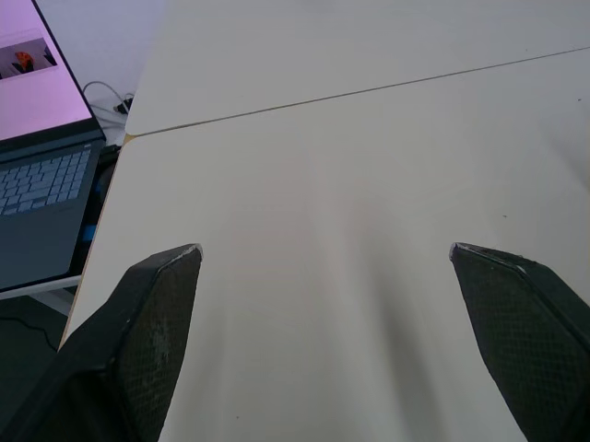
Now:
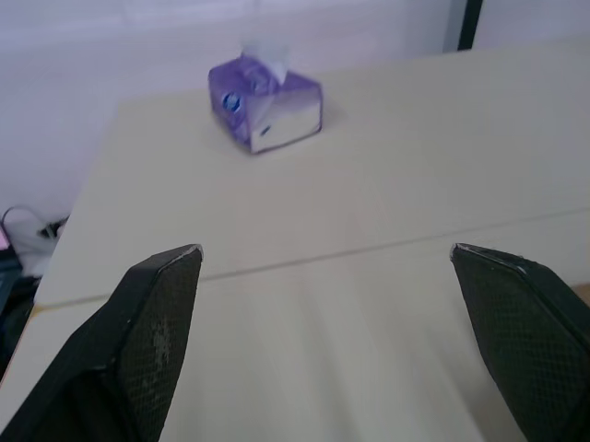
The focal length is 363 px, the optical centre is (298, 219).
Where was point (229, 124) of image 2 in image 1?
out of view
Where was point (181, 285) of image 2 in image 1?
on the gripper
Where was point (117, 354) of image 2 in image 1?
on the gripper
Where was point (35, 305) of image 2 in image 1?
[125, 135]
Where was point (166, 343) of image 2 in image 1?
on the gripper
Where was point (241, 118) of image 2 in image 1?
out of view
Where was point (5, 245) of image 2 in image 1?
[89, 115]
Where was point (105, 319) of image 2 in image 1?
on the gripper
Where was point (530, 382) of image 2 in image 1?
on the gripper
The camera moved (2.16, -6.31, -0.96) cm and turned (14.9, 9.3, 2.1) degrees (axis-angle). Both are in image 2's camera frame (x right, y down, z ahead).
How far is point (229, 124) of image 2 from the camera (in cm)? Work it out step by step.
Match in image 1: out of view, so can't triangulate
Depth by eye: about 46.2 cm
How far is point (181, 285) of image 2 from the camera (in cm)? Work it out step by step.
Match in image 1: it moves with the camera, so can't triangulate
Depth by eye: about 8.3 cm
